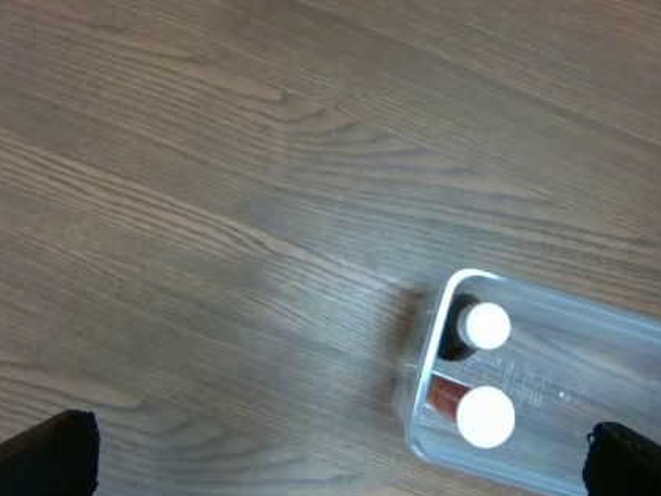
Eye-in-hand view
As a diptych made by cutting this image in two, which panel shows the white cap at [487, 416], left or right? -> right
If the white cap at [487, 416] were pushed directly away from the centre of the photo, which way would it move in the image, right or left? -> right
